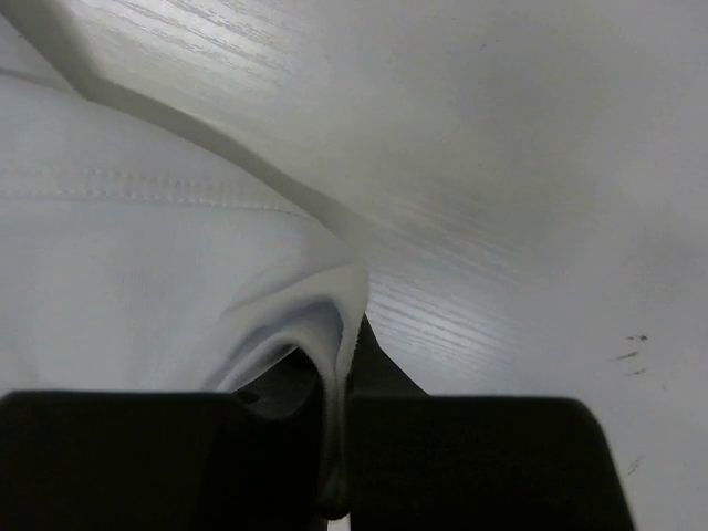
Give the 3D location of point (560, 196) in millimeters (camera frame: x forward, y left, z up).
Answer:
(172, -78, 26)

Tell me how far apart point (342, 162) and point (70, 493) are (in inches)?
5.52

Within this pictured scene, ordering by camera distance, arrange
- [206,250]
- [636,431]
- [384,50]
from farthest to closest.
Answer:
[636,431]
[206,250]
[384,50]

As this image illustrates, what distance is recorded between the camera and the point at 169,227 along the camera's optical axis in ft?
0.533

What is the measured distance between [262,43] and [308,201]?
5.5 centimetres

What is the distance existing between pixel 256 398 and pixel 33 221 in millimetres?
141

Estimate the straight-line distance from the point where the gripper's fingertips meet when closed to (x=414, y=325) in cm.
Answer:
5.5

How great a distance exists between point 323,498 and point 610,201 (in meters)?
0.161

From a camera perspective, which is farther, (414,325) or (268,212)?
(414,325)

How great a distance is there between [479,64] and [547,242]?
78 millimetres

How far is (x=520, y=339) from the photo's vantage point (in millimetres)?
203

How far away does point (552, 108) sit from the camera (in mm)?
156

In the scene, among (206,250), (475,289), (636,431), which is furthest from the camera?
(636,431)

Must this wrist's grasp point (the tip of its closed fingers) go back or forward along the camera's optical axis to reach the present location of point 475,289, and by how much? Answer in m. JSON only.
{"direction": "forward", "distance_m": 0.039}

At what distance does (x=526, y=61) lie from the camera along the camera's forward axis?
148 millimetres

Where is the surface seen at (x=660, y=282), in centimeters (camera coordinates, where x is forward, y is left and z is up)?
(19.5, -13.5, -0.9)

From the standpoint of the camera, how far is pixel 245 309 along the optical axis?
0.548ft

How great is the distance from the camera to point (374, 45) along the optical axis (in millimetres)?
142

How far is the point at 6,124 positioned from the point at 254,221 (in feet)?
0.281

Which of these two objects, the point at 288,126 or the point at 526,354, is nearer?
the point at 288,126

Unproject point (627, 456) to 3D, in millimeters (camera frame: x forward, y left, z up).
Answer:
(250, -154, -113)

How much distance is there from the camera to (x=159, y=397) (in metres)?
0.034

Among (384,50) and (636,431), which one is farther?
(636,431)

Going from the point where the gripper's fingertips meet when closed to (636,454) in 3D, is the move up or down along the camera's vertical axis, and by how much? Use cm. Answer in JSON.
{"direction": "down", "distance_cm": 9.2}

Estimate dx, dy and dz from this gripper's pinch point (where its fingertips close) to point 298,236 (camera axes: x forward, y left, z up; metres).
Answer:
(0.017, 0.019, 0.029)

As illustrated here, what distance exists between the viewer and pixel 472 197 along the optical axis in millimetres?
169

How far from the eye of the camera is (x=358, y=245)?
0.174 m
